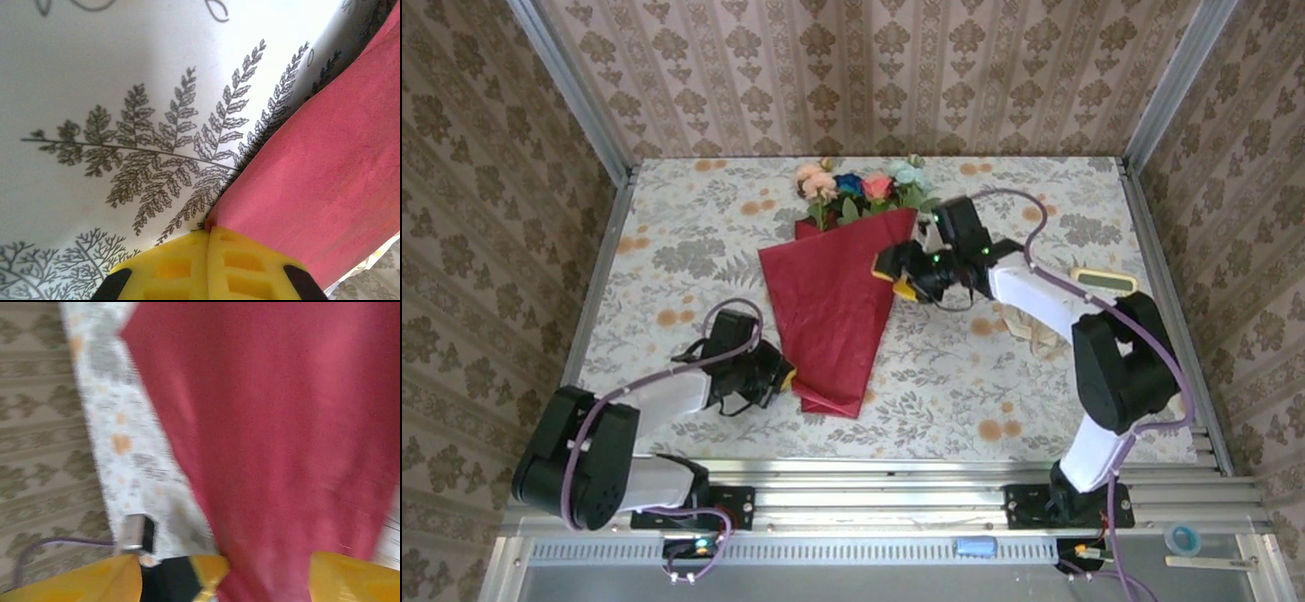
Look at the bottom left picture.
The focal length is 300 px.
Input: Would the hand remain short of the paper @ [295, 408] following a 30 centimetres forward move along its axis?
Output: no
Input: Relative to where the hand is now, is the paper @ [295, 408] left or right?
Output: right
